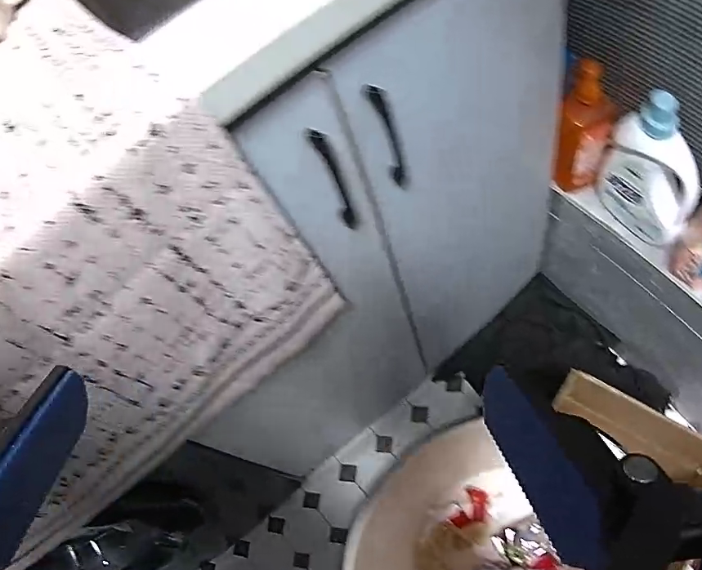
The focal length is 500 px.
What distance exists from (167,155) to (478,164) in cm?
39.5

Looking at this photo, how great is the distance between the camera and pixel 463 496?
1.671ft

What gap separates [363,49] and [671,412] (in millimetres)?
1020

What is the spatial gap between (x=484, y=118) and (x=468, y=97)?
0.05 metres

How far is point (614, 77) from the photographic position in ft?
2.16

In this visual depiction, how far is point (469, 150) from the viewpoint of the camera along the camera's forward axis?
53.9cm

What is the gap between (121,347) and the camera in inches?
13.99

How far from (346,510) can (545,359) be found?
52.1 centimetres

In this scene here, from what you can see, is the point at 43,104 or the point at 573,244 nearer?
the point at 43,104

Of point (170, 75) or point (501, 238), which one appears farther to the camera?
point (501, 238)

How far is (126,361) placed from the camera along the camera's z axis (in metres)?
0.37

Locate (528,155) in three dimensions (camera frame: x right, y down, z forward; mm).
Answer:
(251, -172, 653)

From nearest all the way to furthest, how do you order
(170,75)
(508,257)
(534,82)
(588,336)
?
(170,75), (534,82), (508,257), (588,336)

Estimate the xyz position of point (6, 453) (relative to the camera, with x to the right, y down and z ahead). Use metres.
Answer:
(-0.060, 0.033, 0.072)

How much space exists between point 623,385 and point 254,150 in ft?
3.09

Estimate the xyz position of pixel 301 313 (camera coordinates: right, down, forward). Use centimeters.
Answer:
(-4.8, 2.7, 48.3)

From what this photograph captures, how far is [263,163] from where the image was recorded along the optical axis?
361 mm

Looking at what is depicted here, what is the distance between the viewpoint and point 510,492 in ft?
1.66

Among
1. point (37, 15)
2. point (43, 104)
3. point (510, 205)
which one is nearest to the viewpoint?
point (43, 104)

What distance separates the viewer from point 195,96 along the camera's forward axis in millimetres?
271

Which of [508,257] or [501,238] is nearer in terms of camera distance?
[501,238]

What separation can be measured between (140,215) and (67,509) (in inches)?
14.14

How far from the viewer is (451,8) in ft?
1.22
